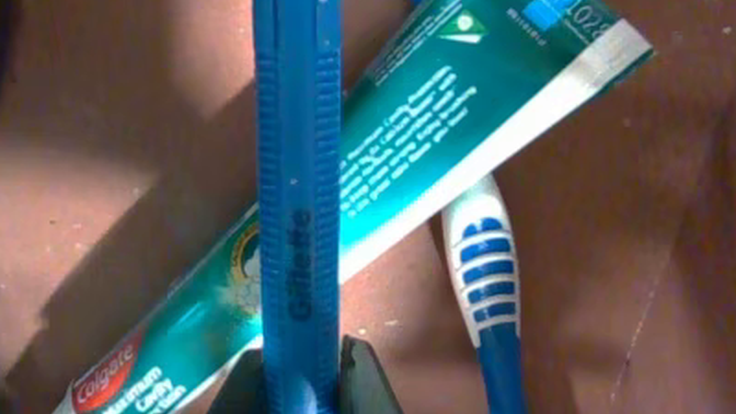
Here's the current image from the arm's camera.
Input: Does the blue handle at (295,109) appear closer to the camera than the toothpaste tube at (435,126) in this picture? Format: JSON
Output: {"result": true}
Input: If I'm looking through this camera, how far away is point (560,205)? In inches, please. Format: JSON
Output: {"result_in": 5.1}
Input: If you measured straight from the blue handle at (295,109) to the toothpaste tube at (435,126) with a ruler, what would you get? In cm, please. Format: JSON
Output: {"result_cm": 4.3}
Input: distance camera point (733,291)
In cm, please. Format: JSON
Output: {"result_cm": 11.9}
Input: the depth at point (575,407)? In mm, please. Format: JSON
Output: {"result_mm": 148}
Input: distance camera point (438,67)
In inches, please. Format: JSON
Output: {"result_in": 4.0}
